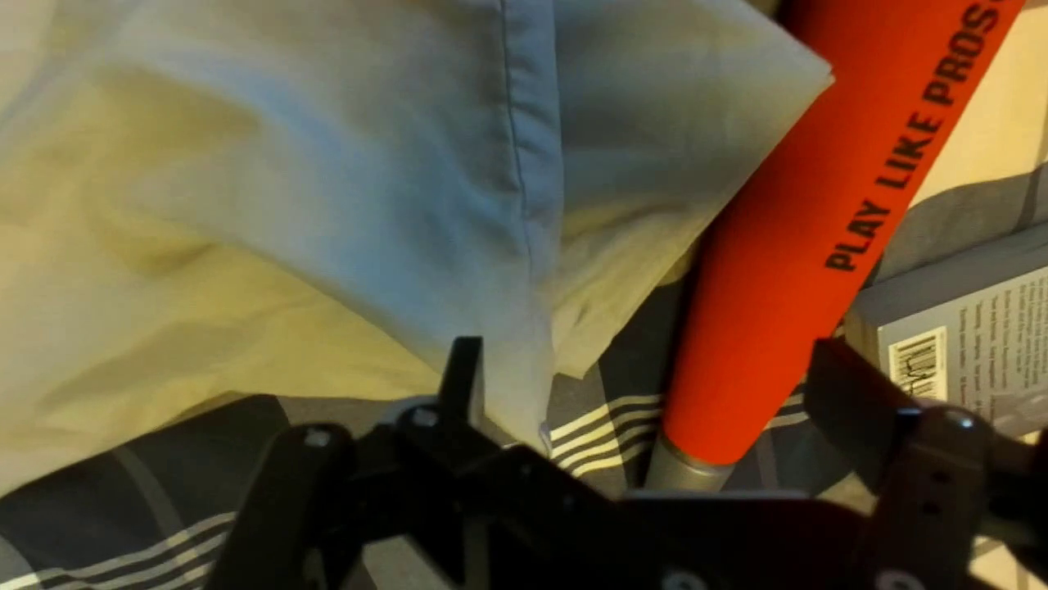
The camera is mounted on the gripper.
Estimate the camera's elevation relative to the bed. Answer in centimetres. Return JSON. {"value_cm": 25.0}
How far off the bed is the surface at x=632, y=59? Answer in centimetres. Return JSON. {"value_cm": 2.9}
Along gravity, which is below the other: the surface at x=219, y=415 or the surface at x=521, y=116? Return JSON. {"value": "surface at x=219, y=415"}
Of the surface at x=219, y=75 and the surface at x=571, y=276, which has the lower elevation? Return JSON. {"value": "surface at x=571, y=276"}
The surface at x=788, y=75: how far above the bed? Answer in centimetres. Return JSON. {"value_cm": 4.5}
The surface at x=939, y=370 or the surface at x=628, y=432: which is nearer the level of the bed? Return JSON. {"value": "surface at x=628, y=432"}
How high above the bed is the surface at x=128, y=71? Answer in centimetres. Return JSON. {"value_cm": 4.6}
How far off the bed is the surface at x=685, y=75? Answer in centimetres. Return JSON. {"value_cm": 3.5}
